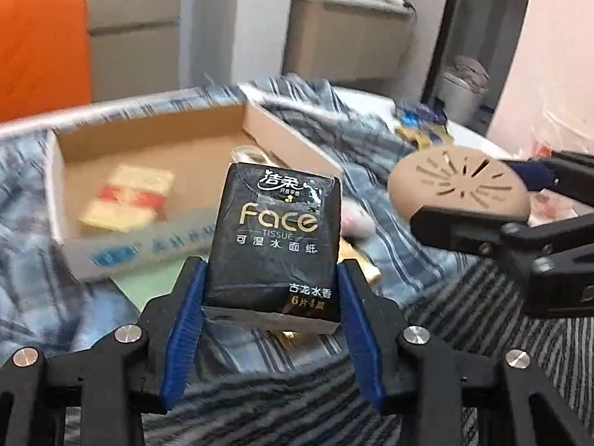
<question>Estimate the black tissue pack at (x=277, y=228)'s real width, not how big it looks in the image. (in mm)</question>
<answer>43</answer>
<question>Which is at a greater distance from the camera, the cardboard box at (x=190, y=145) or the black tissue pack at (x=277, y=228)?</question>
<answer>cardboard box</answer>
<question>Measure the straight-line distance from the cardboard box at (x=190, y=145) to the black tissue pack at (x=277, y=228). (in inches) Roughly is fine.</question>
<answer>12</answer>
